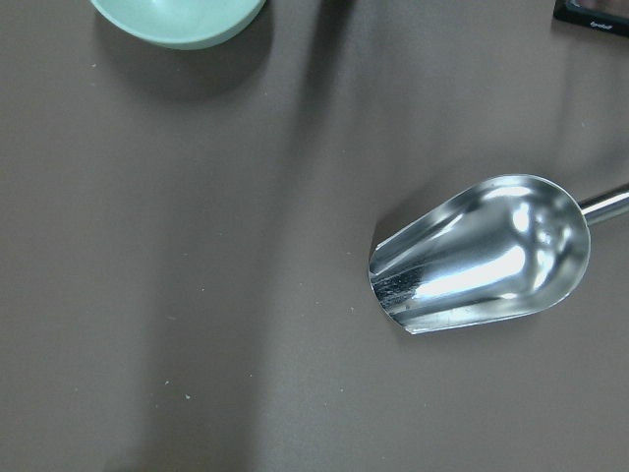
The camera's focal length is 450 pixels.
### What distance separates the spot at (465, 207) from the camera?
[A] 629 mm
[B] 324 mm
[B] 324 mm

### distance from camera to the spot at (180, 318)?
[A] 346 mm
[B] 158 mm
[A] 346 mm

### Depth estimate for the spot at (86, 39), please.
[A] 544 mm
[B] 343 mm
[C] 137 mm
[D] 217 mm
[B] 343 mm

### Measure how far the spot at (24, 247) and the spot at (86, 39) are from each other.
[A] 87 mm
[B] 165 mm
[B] 165 mm

